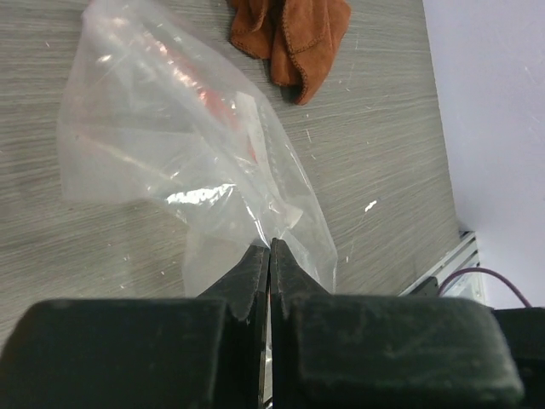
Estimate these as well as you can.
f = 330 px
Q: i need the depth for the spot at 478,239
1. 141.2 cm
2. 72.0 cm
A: 2. 72.0 cm
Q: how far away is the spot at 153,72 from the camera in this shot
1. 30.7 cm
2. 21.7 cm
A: 1. 30.7 cm
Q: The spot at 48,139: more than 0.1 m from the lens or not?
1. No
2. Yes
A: 2. Yes
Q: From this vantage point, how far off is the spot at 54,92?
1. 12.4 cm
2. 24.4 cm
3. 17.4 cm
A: 2. 24.4 cm
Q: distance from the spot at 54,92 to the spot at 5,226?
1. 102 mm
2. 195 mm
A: 1. 102 mm
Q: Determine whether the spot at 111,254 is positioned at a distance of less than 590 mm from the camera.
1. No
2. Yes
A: 2. Yes
